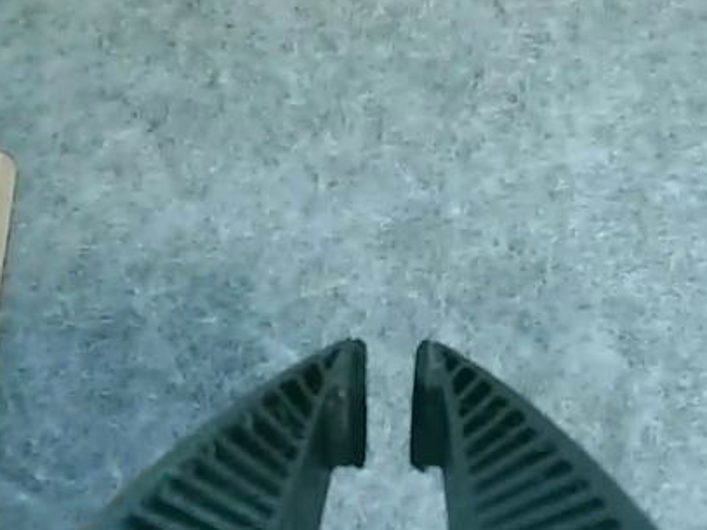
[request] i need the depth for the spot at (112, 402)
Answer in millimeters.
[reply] 193 millimeters
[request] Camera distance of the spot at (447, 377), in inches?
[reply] 5 inches
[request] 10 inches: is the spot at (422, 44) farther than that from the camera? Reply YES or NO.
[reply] NO
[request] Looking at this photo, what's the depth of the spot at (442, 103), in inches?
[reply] 8 inches
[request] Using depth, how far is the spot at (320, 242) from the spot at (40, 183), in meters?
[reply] 0.08 meters
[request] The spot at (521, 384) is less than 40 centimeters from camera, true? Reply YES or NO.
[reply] YES
